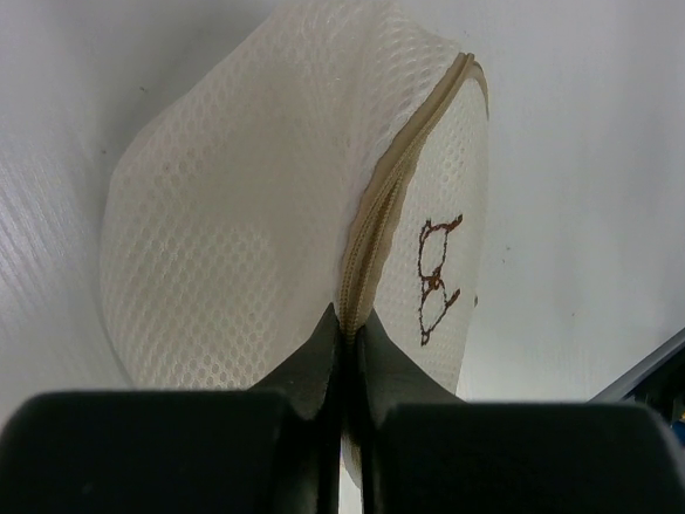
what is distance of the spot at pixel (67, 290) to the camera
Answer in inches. 6.6 in
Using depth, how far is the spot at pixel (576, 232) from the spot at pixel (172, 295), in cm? 27.3 cm
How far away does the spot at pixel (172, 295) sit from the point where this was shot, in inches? 6.5 in
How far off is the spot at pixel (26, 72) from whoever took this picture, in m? 0.148 m
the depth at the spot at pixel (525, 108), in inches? 10.4 in
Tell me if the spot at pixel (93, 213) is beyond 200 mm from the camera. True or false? false
